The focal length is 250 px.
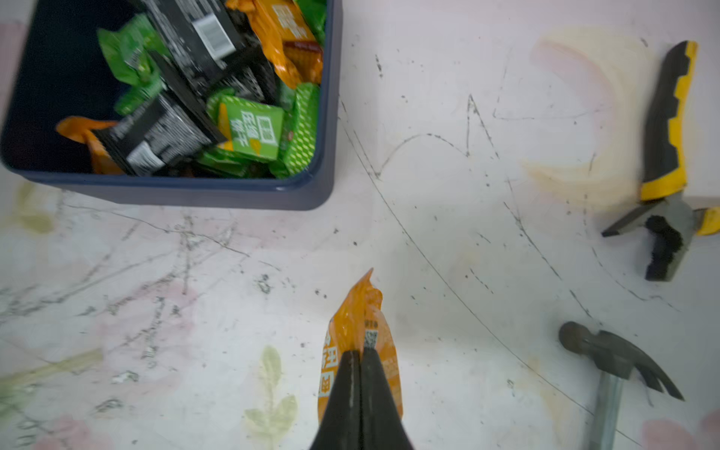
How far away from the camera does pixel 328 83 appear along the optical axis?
14.9 cm

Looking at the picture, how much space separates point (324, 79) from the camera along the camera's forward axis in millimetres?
145

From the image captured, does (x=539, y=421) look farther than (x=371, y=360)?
Yes

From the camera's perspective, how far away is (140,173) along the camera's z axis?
0.163 m

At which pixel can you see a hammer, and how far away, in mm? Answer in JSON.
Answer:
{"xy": [615, 359], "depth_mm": 156}

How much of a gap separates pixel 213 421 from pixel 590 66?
38.0 cm

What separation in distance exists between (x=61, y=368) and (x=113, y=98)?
0.633 feet

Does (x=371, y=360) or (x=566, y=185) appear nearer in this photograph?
(x=371, y=360)

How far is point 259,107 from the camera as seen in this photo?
157mm

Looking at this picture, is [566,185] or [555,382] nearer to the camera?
[555,382]

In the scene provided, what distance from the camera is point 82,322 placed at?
181 millimetres

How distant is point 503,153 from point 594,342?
0.131 meters

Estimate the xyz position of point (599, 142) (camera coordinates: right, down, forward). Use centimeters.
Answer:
(19.0, -5.7, 19.7)

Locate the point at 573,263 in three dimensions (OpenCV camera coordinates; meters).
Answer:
(0.157, 0.028, 0.182)

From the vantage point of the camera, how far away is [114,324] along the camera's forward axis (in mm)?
180

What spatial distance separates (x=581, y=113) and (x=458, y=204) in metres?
0.124

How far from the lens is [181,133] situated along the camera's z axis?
5.64 inches

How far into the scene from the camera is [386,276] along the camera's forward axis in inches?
7.20
